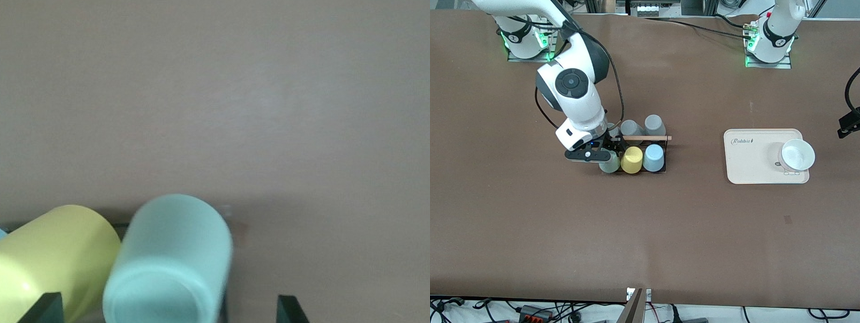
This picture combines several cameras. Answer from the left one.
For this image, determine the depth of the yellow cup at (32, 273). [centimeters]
I'd say 17.8 centimeters.
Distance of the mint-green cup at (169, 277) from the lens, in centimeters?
17.4 centimeters, roughly.
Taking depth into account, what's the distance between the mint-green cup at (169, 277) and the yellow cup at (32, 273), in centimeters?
It comes to 7.1 centimeters.
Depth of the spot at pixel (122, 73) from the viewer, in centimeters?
Estimated at 33.4 centimeters.
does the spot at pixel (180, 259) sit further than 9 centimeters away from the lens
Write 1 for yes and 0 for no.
1
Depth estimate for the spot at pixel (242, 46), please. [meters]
I'd estimate 0.333 meters.
